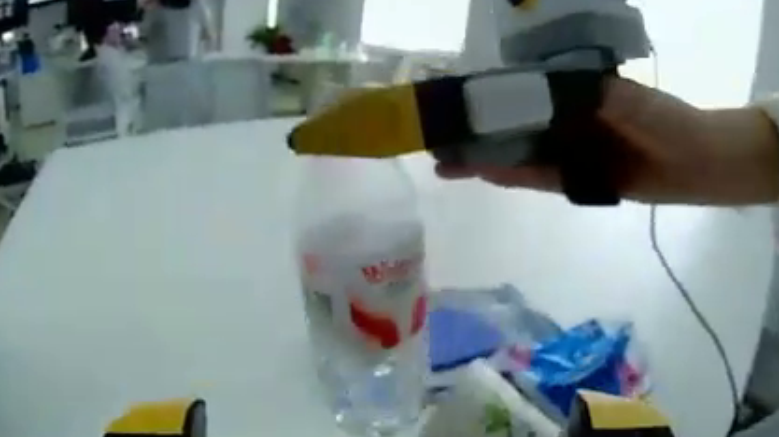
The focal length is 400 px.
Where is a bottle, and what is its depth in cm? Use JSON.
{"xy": [359, 241], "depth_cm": 15.3}
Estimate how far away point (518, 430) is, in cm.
22.4
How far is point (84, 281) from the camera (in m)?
0.38
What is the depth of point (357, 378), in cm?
17.0
